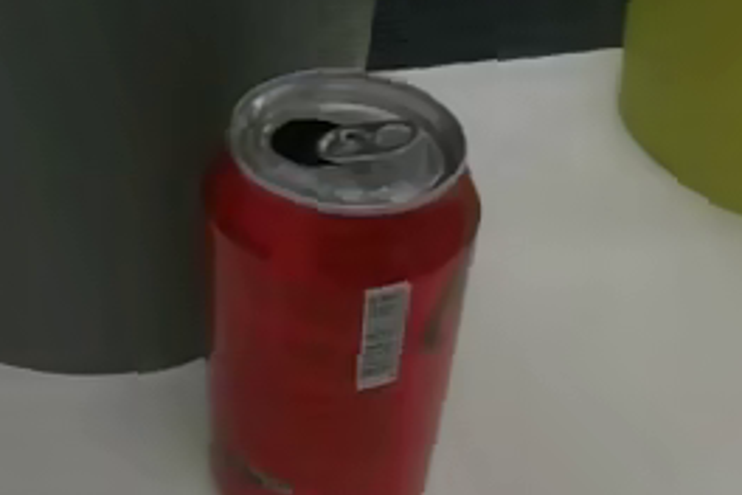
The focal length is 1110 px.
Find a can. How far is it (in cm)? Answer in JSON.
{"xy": [338, 246], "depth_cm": 23.5}
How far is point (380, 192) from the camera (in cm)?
23.9
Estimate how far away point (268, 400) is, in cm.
27.0
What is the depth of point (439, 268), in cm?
24.8
